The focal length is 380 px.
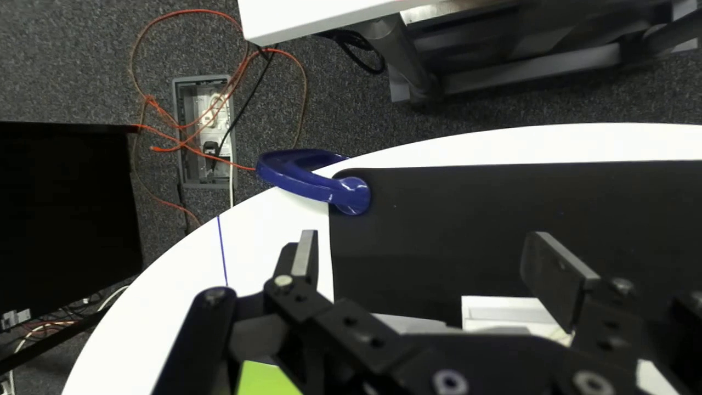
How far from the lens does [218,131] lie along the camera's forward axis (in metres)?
1.172

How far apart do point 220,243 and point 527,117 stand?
82.5 cm

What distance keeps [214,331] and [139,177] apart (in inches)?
53.67

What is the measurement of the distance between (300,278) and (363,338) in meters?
0.038

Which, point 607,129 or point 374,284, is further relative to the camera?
point 374,284

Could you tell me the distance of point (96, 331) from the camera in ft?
1.326

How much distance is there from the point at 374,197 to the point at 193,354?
0.216 meters

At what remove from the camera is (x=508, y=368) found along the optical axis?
7.7 centimetres

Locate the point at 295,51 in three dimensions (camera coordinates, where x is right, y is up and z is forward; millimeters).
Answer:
(-140, 408, 1051)

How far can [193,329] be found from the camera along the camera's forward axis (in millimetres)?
93

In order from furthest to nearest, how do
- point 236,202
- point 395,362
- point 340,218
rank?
point 236,202, point 340,218, point 395,362

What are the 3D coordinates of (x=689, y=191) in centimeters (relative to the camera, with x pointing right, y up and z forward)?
(21.4, 0.3, 23.3)

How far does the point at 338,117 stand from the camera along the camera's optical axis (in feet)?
3.409

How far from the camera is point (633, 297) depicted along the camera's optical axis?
0.110 meters

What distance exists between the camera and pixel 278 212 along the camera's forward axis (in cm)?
31.9

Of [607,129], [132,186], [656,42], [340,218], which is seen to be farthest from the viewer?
[132,186]

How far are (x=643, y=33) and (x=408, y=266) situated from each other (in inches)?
29.97

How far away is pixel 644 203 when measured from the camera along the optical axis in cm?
24.1

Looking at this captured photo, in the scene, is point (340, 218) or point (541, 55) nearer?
point (340, 218)

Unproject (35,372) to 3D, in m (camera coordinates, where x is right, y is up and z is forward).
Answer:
(-1.270, -0.720, 1.541)

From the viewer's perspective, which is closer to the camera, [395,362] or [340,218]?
[395,362]

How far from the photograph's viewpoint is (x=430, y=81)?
76.5 centimetres

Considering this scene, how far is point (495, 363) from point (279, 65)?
1.095m
